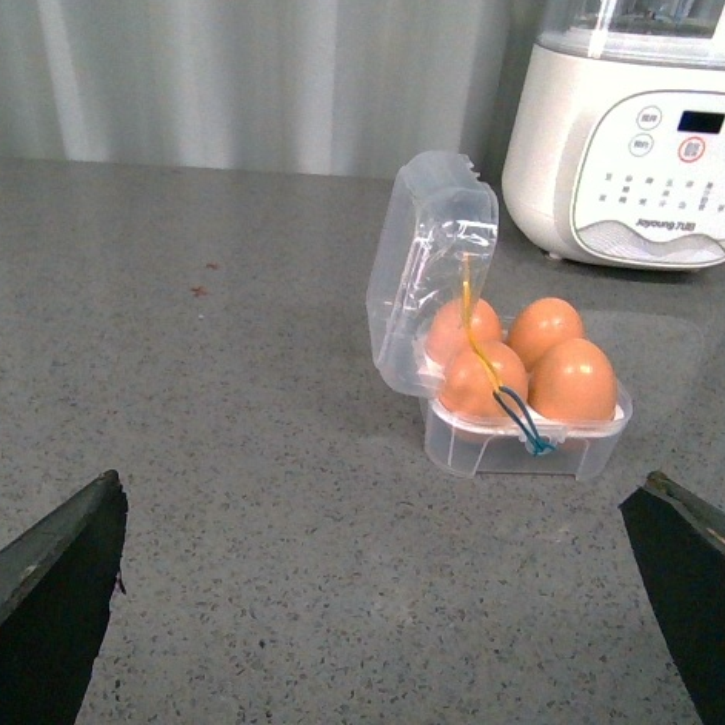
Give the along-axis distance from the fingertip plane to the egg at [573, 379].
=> 17.2 cm
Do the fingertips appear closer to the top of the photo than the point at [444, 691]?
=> yes
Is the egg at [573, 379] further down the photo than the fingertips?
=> no
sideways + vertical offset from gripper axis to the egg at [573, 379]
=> right: 11.2 cm, down: 8.3 cm
